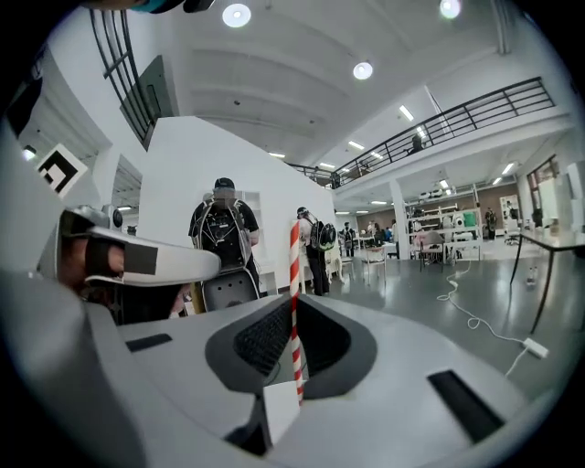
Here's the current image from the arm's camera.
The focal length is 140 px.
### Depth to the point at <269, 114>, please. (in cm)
Its depth is about 497 centimeters.

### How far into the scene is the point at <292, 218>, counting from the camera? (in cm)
It's 275 centimeters away.

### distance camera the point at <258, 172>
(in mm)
That's 2517 millimeters.

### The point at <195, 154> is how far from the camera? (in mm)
Close to 2001 millimeters.

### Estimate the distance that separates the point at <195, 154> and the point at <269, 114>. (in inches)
~189 inches

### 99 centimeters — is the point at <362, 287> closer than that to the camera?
no

